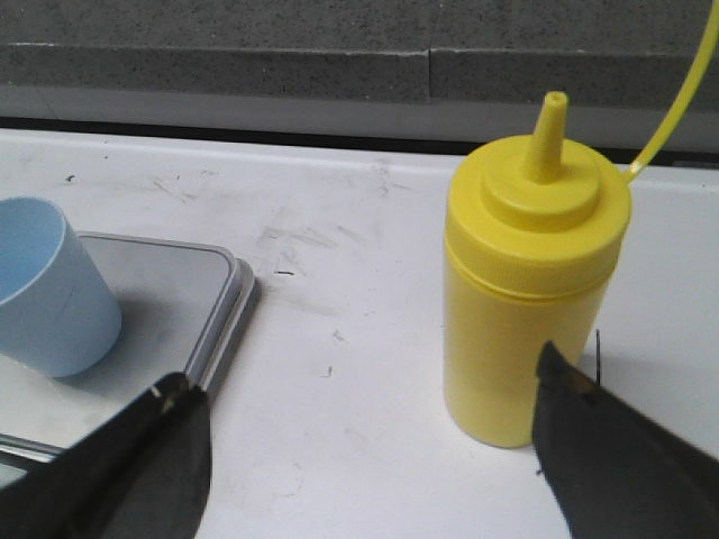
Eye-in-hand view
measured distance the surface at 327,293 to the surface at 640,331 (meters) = 0.197
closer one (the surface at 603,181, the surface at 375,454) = surface at 603,181
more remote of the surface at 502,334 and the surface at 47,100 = surface at 47,100
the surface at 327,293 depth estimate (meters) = 0.379
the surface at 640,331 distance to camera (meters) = 0.334
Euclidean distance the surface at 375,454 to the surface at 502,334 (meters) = 0.135
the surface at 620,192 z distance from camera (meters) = 0.185
